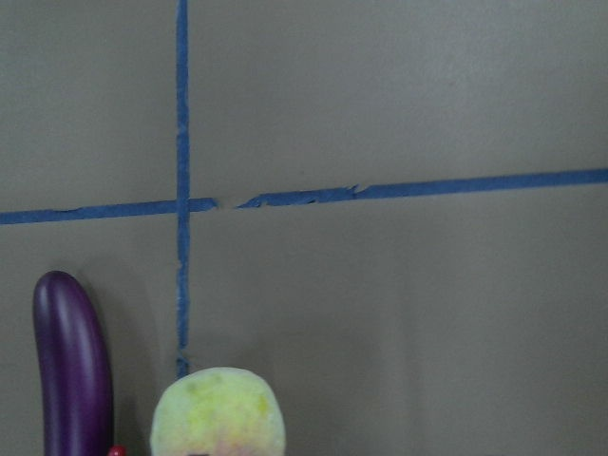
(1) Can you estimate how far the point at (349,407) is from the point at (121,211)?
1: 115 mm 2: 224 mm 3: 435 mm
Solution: 2
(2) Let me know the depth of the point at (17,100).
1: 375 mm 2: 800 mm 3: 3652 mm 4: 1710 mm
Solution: 1
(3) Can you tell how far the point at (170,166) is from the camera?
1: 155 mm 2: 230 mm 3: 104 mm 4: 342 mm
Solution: 4
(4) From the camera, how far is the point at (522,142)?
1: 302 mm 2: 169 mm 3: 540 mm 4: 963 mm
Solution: 1
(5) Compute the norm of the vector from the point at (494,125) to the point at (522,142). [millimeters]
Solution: 21 mm
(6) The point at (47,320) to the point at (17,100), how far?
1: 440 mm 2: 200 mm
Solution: 2
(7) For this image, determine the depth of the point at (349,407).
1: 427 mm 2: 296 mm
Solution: 2
